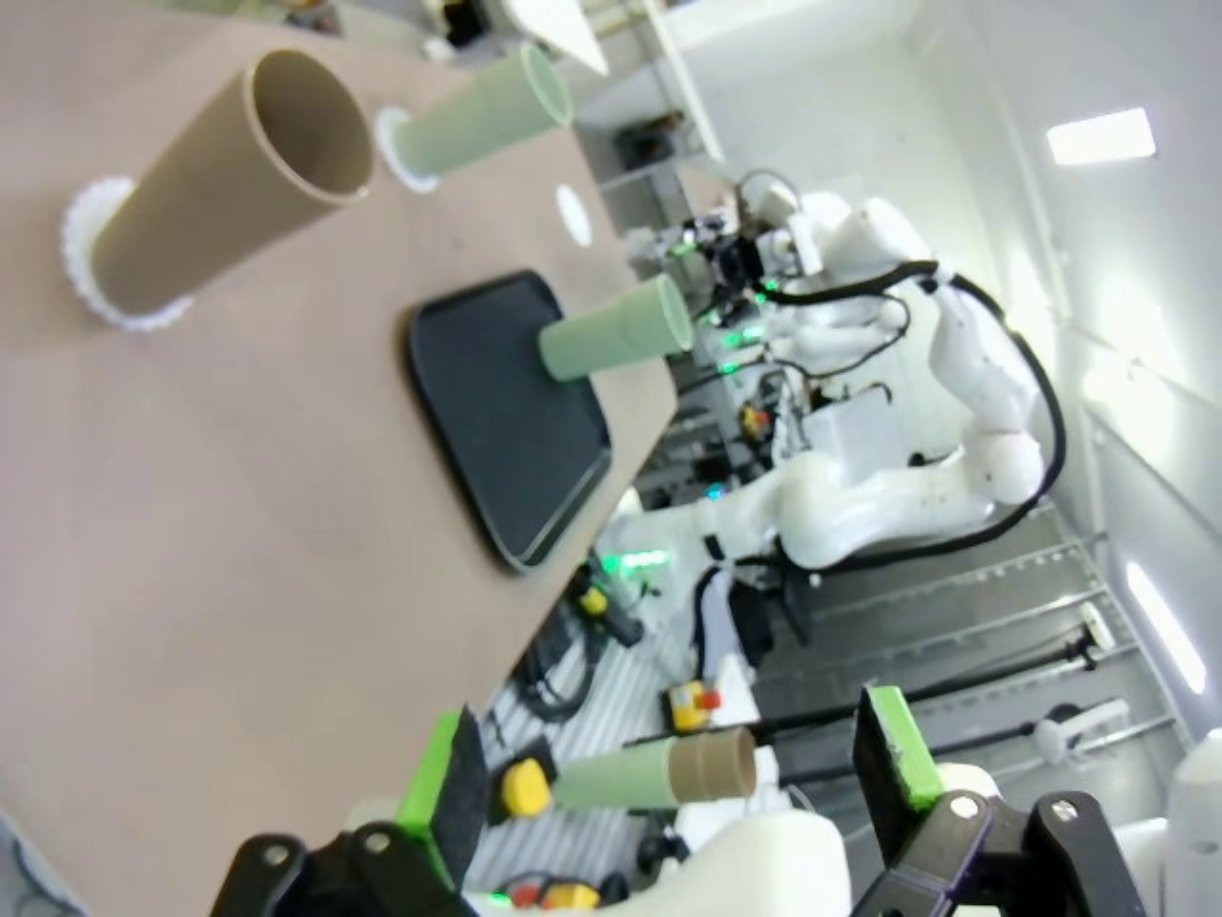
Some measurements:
If a caption for this image read 'the brown cup at column 231, row 199 is on the right, the mint cup at column 642, row 325 is on the left', would the caption contain an error?
Answer:
yes
Seen from the reverse side of a transparent slide of this photo, which side of the brown cup at column 231, row 199 is the mint cup at column 642, row 325 on: left or right?
Answer:
left
